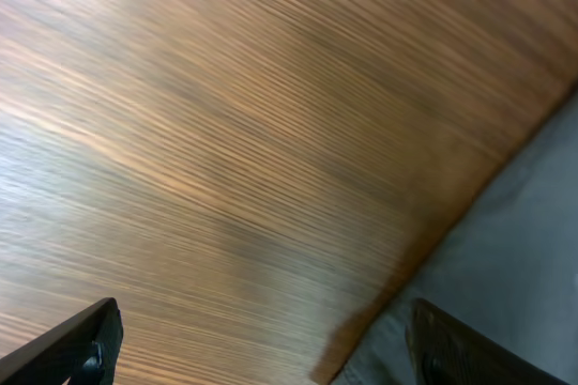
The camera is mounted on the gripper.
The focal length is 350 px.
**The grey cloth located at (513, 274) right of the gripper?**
Yep

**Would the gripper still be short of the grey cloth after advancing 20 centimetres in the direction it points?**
Nope

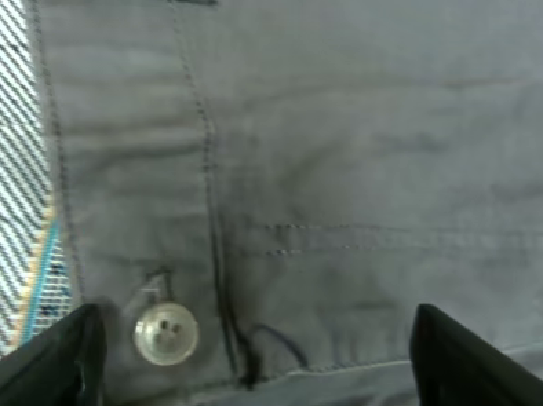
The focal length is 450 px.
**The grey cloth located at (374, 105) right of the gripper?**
Yep

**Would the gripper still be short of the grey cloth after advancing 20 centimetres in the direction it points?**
Nope

